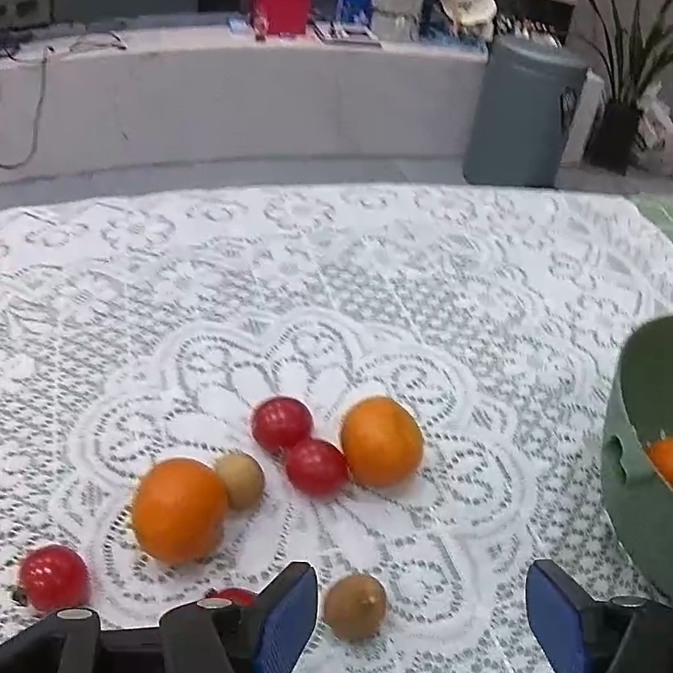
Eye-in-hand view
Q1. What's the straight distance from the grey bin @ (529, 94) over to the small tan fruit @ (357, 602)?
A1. 1.438m

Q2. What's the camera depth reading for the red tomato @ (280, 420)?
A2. 0.317m

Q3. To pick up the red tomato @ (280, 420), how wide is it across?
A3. 0.031m

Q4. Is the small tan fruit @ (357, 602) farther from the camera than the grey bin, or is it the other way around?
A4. The grey bin

